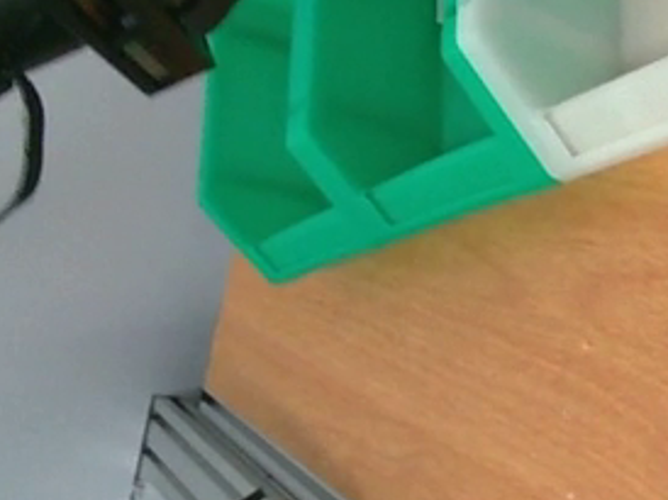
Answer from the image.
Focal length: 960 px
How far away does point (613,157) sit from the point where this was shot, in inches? 13.4
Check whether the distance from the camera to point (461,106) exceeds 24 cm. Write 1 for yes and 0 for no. 1
